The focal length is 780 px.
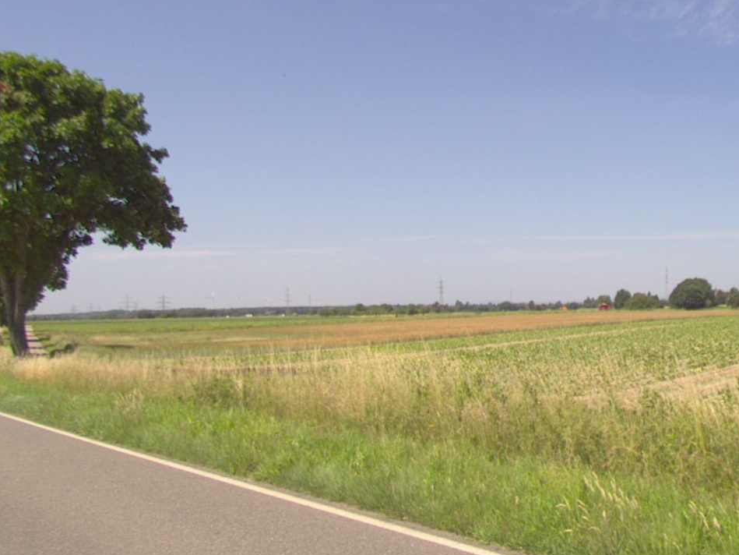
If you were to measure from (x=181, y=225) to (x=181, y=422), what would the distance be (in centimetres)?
2044

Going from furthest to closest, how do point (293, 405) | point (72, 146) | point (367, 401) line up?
point (72, 146) → point (293, 405) → point (367, 401)

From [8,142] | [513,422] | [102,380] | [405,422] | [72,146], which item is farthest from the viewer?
[72,146]

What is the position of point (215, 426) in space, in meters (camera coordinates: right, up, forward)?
(-1.93, -1.87, 10.37)

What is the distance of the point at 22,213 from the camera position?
88.7 feet

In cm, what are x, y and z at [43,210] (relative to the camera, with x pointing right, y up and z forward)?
(-1080, 217, 2863)

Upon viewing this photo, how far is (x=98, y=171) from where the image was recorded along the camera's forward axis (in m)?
27.4

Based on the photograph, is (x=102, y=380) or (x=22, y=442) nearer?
(x=22, y=442)

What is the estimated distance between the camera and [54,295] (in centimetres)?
3295

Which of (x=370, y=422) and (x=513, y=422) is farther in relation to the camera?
(x=370, y=422)

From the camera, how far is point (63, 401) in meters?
15.2

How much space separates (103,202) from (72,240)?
351cm

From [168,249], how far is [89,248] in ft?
9.85

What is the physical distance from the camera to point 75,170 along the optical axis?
1064 inches

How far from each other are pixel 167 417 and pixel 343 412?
2.88 metres

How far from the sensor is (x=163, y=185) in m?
28.2

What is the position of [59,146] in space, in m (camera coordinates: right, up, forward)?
(-10.10, 4.19, 28.18)

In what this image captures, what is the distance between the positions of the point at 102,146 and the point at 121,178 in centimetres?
123

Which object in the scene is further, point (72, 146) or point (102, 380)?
point (72, 146)

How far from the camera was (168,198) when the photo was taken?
103 feet

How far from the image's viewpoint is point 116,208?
27.9 metres

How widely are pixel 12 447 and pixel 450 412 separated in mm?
5622

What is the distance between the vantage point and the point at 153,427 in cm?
1046
